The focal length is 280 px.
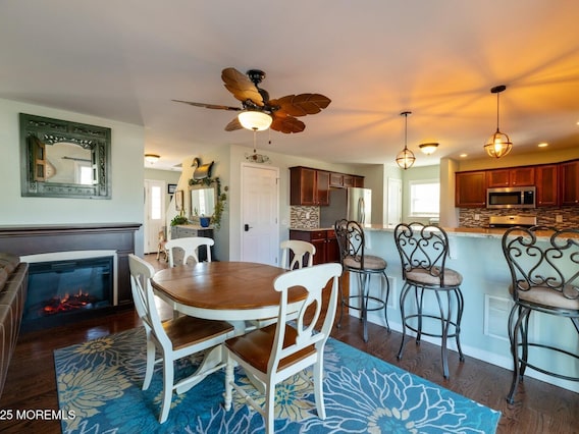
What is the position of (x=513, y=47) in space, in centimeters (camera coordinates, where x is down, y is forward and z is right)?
(-119, 187, 158)

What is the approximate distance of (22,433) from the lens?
5.29 feet

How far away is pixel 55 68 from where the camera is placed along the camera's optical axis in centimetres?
234

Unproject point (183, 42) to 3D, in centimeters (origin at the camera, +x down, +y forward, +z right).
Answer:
(-120, 193, -72)

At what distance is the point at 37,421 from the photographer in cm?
171

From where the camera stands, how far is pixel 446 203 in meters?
5.88

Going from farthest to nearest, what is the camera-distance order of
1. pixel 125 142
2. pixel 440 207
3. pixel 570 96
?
pixel 440 207, pixel 125 142, pixel 570 96

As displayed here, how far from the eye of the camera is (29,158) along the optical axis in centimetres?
312

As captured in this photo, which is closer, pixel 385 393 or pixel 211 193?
pixel 385 393

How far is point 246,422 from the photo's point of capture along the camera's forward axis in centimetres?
162

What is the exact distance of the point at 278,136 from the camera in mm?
4332

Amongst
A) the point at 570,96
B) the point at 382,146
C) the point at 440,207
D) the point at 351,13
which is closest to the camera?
the point at 351,13

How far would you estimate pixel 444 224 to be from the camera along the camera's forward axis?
591 centimetres

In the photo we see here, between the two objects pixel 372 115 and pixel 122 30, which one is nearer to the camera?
pixel 122 30

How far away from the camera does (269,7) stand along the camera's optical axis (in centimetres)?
158

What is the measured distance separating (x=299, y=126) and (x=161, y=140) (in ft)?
10.1

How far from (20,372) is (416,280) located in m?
3.11

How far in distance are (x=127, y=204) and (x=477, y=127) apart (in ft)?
15.9

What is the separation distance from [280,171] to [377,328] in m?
3.62

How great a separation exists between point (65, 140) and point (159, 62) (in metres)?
1.95

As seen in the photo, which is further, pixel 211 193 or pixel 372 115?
pixel 211 193

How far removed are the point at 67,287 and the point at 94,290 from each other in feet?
0.81

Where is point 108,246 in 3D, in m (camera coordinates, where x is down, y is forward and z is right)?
(0.34, 3.39, -2.14)
